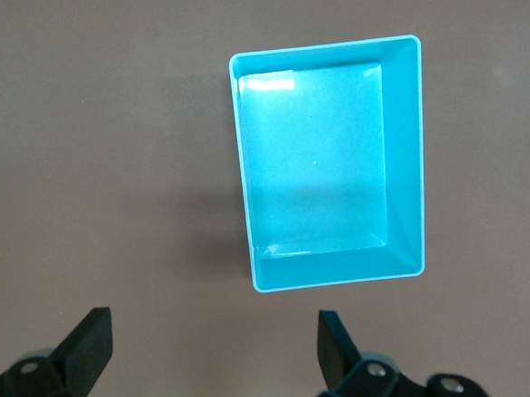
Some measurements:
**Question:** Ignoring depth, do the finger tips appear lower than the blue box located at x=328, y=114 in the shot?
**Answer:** yes

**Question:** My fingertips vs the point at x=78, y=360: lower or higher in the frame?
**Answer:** higher

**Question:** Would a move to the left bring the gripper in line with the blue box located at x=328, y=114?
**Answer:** no

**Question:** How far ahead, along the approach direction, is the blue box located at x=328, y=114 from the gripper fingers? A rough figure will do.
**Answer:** 40 cm

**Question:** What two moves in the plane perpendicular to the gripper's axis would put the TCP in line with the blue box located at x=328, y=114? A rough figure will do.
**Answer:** 15 cm right; 13 cm up

